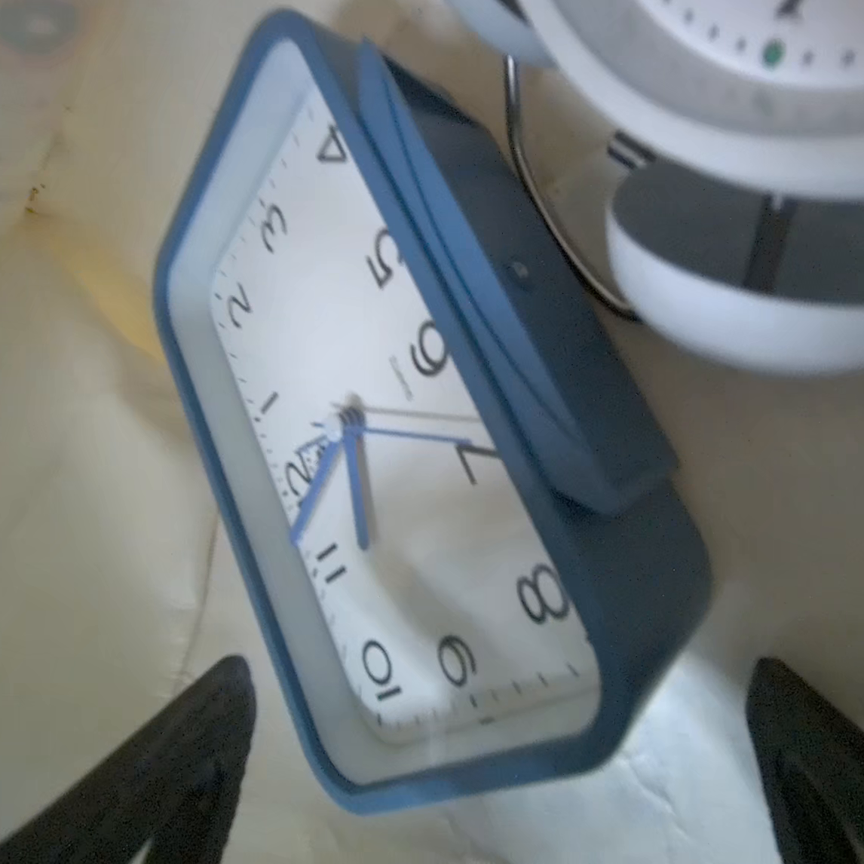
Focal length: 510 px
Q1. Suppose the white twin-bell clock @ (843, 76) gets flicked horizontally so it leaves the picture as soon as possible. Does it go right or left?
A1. right

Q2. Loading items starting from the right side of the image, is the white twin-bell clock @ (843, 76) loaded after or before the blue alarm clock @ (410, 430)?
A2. before

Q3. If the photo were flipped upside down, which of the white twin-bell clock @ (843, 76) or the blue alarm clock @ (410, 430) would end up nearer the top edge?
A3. the blue alarm clock

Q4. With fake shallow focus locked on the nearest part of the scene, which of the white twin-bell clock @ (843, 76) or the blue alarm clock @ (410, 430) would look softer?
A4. the blue alarm clock

